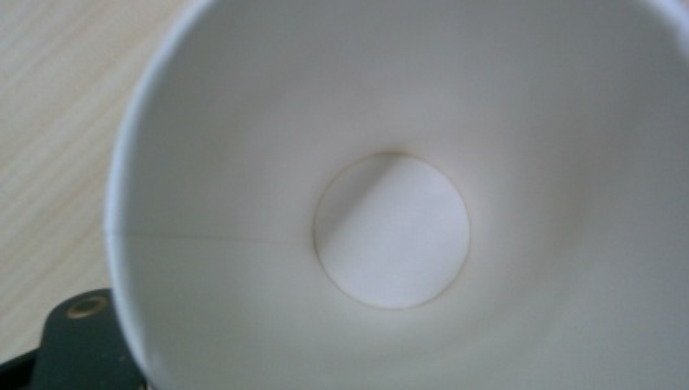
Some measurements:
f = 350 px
Query: How far away from the viewer does the point at x=389, y=197 sit, in millimeters? No need to be exact. Just the number.
Result: 117
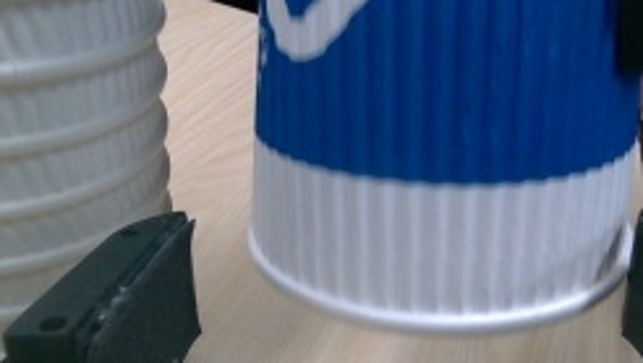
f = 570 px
Query: How far away from the viewer does the point at x=602, y=95 sit, in millimeters? No need to be exact. Just the number.
Result: 80
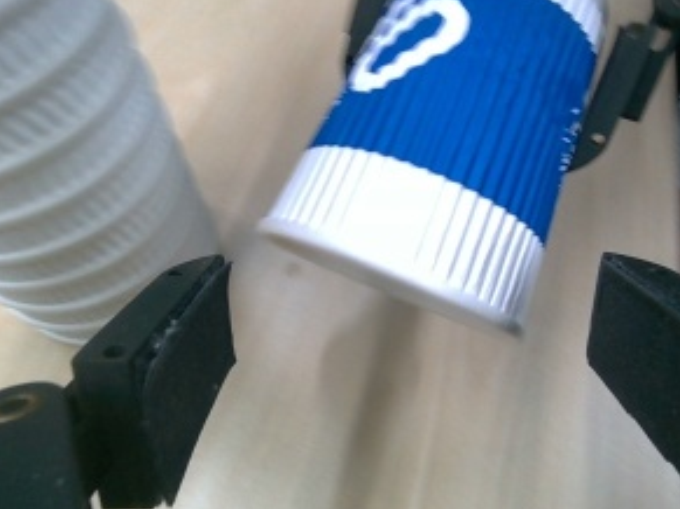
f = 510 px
Query: How far away from the viewer does the point at x=96, y=265 sit, in millimeters? No need to be exact. Just the number.
Result: 151
